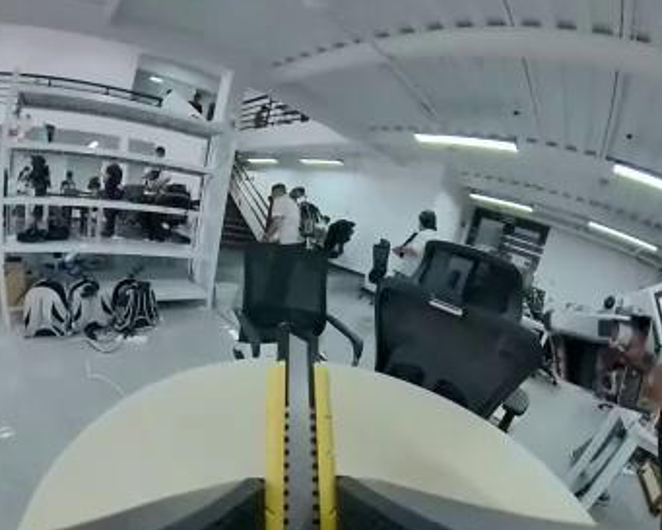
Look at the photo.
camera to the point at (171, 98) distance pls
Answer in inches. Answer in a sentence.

Measured from the camera, the point at (171, 98) is 277.9 in away.

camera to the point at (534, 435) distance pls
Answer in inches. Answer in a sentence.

Measured from the camera, the point at (534, 435) is 86.0 in away.

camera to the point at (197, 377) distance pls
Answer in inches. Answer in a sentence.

Measured from the camera, the point at (197, 377) is 22.3 in away.

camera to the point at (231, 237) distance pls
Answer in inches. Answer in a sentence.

Measured from the camera, the point at (231, 237) is 245.5 in away.

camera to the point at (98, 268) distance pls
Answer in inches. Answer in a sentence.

Measured from the camera, the point at (98, 268) is 101.9 in away.

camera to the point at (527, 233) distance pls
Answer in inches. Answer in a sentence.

Measured from the camera, the point at (527, 233) is 202.4 in away.

